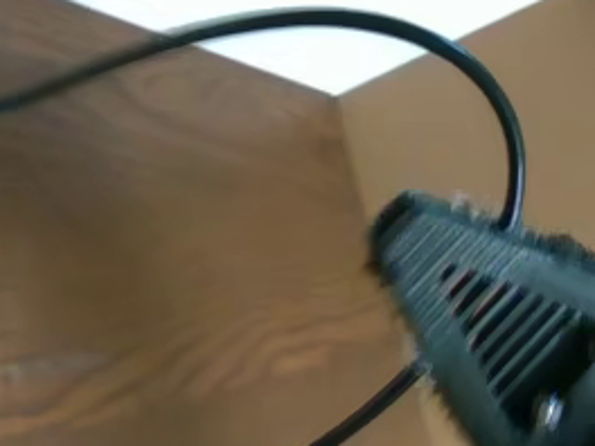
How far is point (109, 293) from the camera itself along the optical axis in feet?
1.99

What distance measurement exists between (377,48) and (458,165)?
0.584 ft

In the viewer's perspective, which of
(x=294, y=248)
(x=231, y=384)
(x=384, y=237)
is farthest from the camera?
(x=294, y=248)

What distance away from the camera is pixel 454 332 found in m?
0.17

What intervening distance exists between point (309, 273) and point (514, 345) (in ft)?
2.19

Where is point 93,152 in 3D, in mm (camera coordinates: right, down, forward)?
(-160, -58, 645)

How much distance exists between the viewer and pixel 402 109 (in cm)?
97.6

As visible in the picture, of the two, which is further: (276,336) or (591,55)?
(591,55)

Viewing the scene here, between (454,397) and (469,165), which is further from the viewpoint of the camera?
(469,165)

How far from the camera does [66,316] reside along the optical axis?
1.863 feet

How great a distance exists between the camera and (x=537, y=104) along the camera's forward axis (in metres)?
0.86

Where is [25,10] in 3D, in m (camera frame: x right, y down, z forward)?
(-0.208, -0.169, 0.639)

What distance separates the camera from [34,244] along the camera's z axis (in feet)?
1.87

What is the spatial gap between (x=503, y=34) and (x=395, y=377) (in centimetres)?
44.8

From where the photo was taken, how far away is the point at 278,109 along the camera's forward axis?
89.7cm

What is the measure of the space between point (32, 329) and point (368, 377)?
0.42m

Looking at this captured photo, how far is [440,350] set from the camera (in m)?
0.17

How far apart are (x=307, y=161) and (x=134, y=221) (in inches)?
12.19

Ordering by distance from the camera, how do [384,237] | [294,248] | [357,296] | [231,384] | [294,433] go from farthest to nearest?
[357,296] → [294,248] → [294,433] → [231,384] → [384,237]

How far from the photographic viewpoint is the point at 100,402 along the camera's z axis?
1.850 ft

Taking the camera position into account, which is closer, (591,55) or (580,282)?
(580,282)

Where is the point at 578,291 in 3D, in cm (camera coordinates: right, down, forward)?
(6.8, 1.7, 16.8)

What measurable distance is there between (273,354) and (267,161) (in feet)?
0.73
